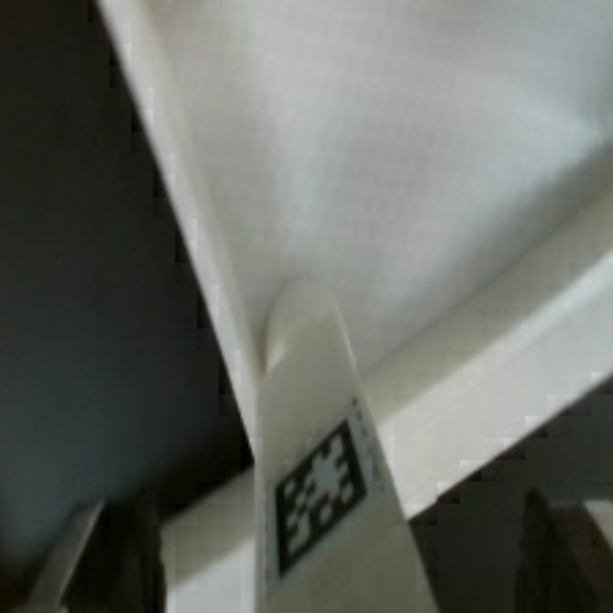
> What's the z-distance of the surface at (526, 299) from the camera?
The camera sees the surface at (526, 299) at a depth of 171 mm.
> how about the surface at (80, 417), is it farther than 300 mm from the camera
No
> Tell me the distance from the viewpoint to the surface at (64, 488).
From the lens, the surface at (64, 488) is about 190 mm away.
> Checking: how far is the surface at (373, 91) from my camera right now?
Measured from the camera, the surface at (373, 91) is 168 mm away.
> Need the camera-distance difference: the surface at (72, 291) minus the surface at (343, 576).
The range offset of the surface at (72, 291) beyond the surface at (343, 576) is 88 mm.
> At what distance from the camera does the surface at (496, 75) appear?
The z-distance from the camera to the surface at (496, 75) is 171 mm.
